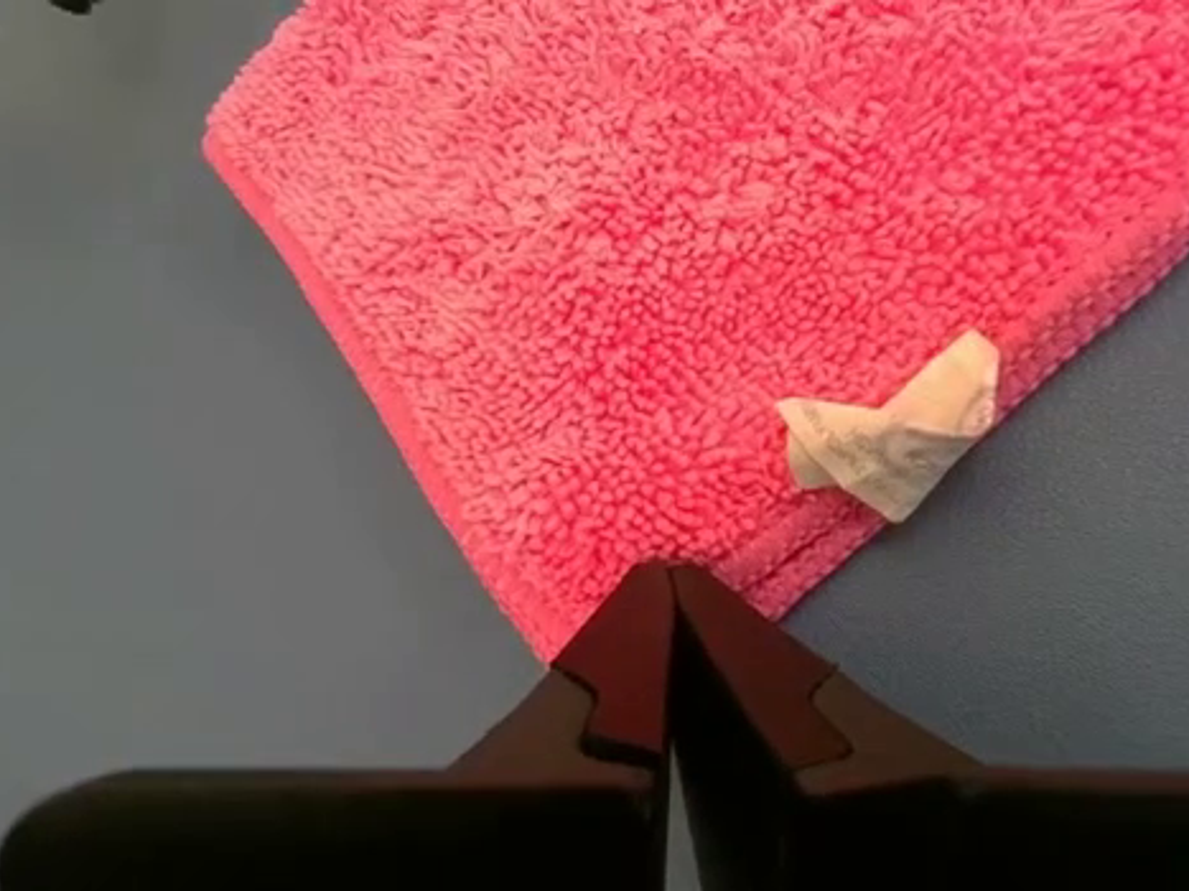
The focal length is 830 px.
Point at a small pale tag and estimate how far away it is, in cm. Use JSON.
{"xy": [882, 449], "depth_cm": 9.9}
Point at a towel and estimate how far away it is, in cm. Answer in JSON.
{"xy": [640, 215], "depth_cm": 12.3}
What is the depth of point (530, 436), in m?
0.125
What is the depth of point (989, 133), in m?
0.103
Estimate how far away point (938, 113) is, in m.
0.106
